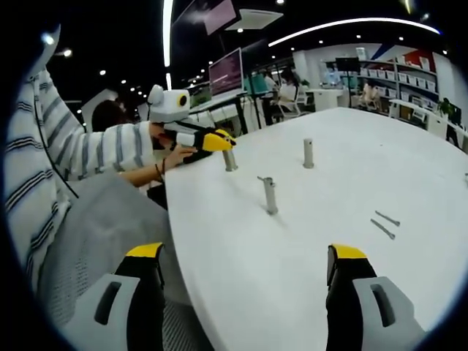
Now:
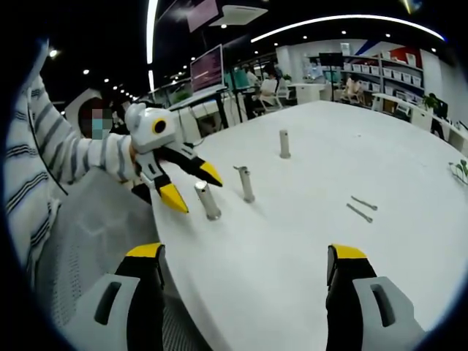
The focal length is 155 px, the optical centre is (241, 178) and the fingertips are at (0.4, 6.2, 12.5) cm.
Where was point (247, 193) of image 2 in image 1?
[270, 205]
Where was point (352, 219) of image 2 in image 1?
[375, 235]
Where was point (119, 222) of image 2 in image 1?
[132, 227]
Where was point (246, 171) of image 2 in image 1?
[272, 183]
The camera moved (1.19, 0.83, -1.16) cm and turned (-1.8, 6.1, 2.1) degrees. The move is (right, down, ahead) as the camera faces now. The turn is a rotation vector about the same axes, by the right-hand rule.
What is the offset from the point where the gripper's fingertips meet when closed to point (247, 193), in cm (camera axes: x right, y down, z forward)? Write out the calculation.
Same point in image 1: (270, 205)
Lens distortion: small
Corrected for the turn = (270, 205) rotated by (1.8, -6.1, -2.1) degrees = (254, 199)
Shift in x = 254 − 247 = 7 px, too small to triangulate
Estimated depth ≈ 24.7 cm
Right of the camera = (x − centre x) × depth ÷ focal length = (247 − 241) × 24.7 ÷ 155 = 1.0 cm
Down from the camera = (y − centre y) × depth ÷ focal length = (193 − 178) × 24.7 ÷ 155 = 2.4 cm
Offset = (right, down, depth) − fingertips = (1.0, 2.4, 24.7) − (0.4, 6.2, 12.5) = (0.6, -3.8, 12.2) cm
Between the fingers? no
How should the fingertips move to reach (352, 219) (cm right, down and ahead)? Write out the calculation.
Same point in image 1: (375, 235)
Lens distortion: too large to triangulate
Estimated depth ≈ 17.6 cm
Right of the camera ≈ 16.0 cm
Down from the camera ≈ 5.9 cm
Offset = (right, down, depth) − fingertips = (16.0, 5.9, 17.6) − (0.4, 6.2, 12.5) = (15.6, -0.3, 5.1) cm
Between the fingers? no
